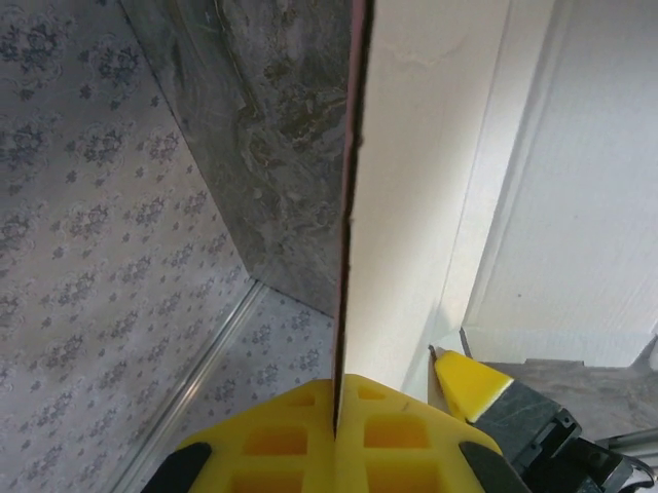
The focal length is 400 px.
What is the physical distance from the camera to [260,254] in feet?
2.43

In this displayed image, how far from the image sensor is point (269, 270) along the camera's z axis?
2.565 ft

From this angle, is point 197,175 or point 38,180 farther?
point 197,175

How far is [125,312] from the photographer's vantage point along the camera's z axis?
22.31 inches

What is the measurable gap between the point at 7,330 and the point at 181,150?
0.938 feet

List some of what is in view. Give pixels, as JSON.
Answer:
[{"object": "thin card", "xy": [412, 205]}]

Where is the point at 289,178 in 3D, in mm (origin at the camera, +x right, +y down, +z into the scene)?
(-50, -84, 488)

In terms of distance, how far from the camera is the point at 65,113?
1.257 ft

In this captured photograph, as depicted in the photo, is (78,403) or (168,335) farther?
(168,335)

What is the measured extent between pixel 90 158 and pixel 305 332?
1.763 feet

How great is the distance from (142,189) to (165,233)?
87 millimetres

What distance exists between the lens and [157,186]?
52.7 centimetres

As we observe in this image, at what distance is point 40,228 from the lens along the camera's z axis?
406 millimetres

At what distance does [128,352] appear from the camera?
1.979ft

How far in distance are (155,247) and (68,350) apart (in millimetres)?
168

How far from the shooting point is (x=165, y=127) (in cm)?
50.0

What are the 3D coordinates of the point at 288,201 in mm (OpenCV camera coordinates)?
(-56, -60, 536)

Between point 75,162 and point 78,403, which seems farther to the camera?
point 78,403
